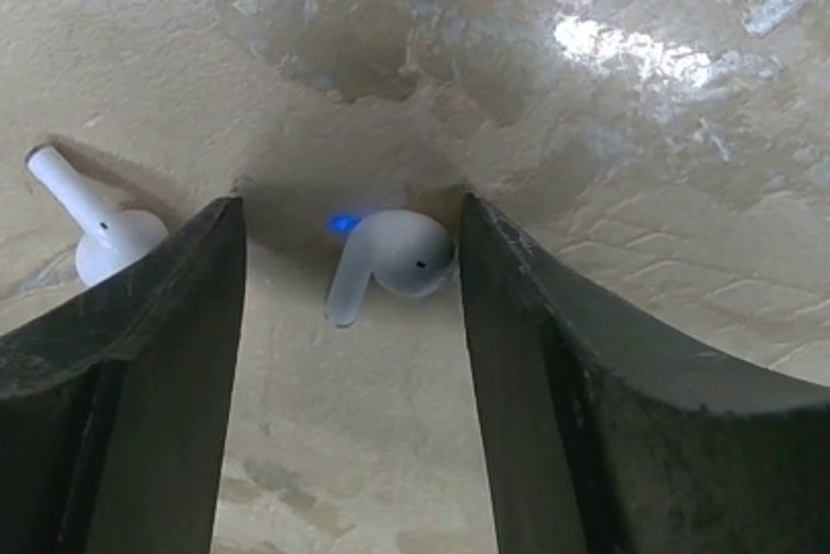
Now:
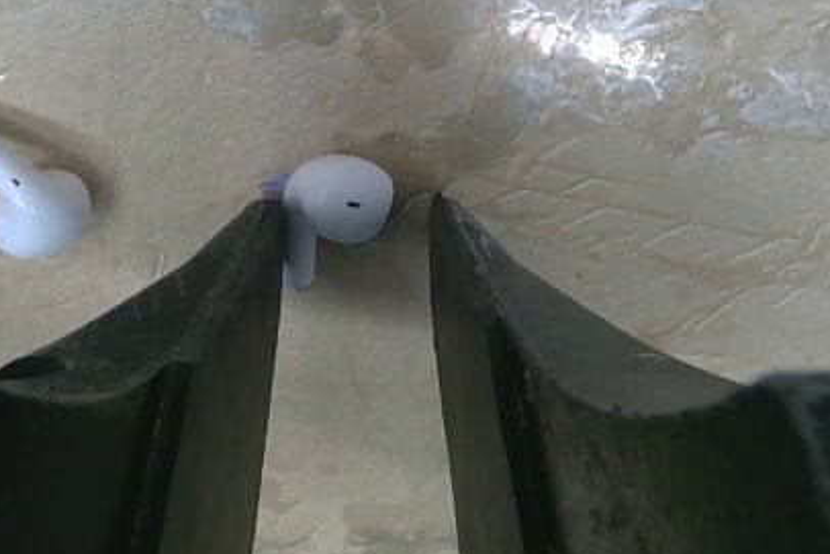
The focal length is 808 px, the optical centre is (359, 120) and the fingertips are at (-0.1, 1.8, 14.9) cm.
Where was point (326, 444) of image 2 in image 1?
[382, 474]
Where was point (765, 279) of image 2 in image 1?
[824, 333]
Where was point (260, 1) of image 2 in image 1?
[340, 58]
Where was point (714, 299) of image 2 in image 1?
[772, 351]
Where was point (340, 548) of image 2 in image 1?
out of view
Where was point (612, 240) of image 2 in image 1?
[672, 291]
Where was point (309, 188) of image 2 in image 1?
[373, 240]
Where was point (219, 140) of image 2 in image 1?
[293, 187]
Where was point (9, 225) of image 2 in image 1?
[93, 262]
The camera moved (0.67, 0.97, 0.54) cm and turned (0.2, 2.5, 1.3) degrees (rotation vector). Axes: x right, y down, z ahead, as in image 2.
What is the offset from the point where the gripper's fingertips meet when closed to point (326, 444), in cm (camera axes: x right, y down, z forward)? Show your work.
Same point in image 1: (382, 474)
Lens distortion: small
Without the rotation = (382, 474) rotated by (-0.2, -2.5, -1.3) degrees = (355, 477)
Shift in y = 477 - 444 = 33 px
Pixels from centre = 477 - 120 = 357 px
Depth = (focal length · move down - pixels from centre · move ahead) / shift = (808 · 0.97 - 357 · 0.54) / 33 = (783.76 - 192.78) / 33 = 590.98 / 33 = 17.9 cm
Right of the camera = (x - centre x) · depth / focal length = (326 - 359) · 17.9 / 808 = -0.7 cm
Down from the camera = (y - centre y) · depth / focal length = (444 - 120) · 17.9 / 808 = 7.2 cm
From the fingertips = (right, down, depth) - fingertips = (-0.7, 7.2, 17.9) - (-0.1, 1.8, 14.9) = (-0.6, 5.4, 3.0) cm
Between the fingers? no
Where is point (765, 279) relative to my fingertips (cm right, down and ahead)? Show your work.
Same point in image 1: (824, 333)
Lens distortion: small
Without the rotation = (824, 333) rotated by (-0.2, -2.5, -1.3) degrees = (783, 321)
Shift in y = 321 - 279 = 42 px
Pixels from centre = 321 - 120 = 201 px
Depth = (focal length · move down - pixels from centre · move ahead) / shift = (808 · 0.97 - 201 · 0.54) / 42 = (783.76 - 108.54) / 42 = 675.22 / 42 = 16.1 cm
Right of the camera = (x - centre x) · depth / focal length = (765 - 359) · 16.1 / 808 = 8.1 cm
Down from the camera = (y - centre y) · depth / focal length = (279 - 120) · 16.1 / 808 = 3.2 cm
From the fingertips = (right, down, depth) - fingertips = (8.1, 3.2, 16.1) - (-0.1, 1.8, 14.9) = (8.2, 1.4, 1.2) cm
Between the fingers? no
